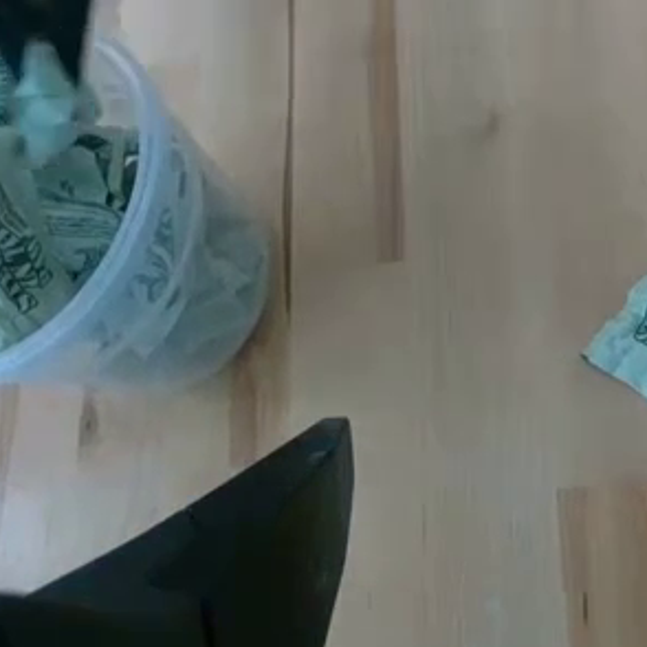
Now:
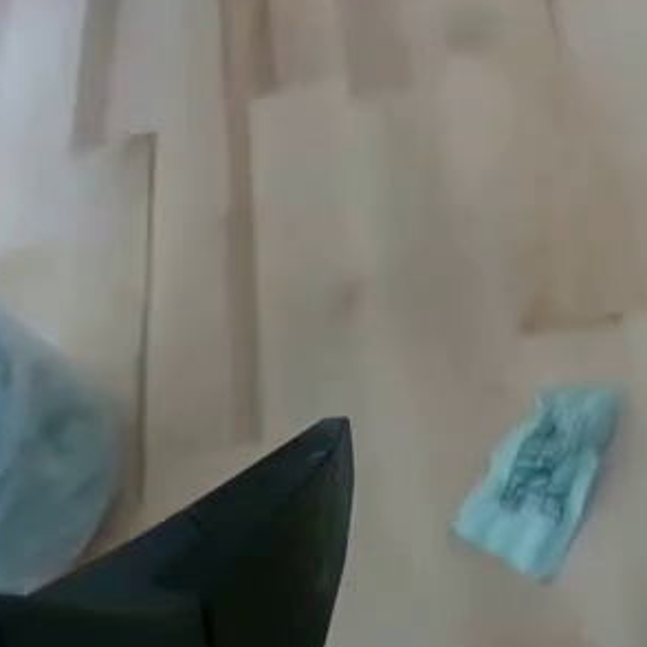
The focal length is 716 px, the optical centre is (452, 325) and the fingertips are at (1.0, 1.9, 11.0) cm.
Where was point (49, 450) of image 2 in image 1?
[210, 253]
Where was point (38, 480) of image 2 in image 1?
[207, 282]
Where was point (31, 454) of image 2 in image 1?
[200, 256]
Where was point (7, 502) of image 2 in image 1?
[186, 298]
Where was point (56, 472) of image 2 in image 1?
[219, 274]
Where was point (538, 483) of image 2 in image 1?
out of view
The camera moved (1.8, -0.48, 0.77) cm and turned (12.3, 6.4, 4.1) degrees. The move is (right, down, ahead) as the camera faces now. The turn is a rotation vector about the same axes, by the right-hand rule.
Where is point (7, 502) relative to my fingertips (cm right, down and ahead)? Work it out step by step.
Same point in image 1: (186, 298)
Lens distortion: small
Without the rotation = (186, 298) rotated by (-12.3, -6.4, -4.1) degrees = (89, 479)
Disparity in x = 89 - 7 = 82 px
Pixels from centre = 89 - 452 = -363 px
Depth = (focal length * move right - pixels from centre * move ahead) / disparity = (716 * 1.8 - (-363) * 0.77) / 82 = (1288.8 - (-279.51)) / 82 = 1568.31 / 82 = 19.1 cm
Right of the camera: about -12.0 cm
Down from the camera: about 4.8 cm
From the fingertips = (right, down, depth) - fingertips = (-12.0, 4.8, 19.1) - (1.0, 1.9, 11.0) = (-13.0, 2.9, 8.1) cm
Between the fingers? no
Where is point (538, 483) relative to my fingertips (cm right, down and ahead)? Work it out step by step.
Same point in image 1: out of view, so can't triangulate
Depth by eye: about 20.0 cm
Right of the camera = (x - centre x) * depth / focal length = (538 - 452) * 20.0 / 716 = 2.4 cm
Down from the camera = (y - centre y) * depth / focal length = (483 - 325) * 20.0 / 716 = 4.4 cm
From the fingertips = (right, down, depth) - fingertips = (2.4, 4.4, 20.0) - (1.0, 1.9, 11.0) = (1.4, 2.5, 9.0) cm
Between the fingers? no
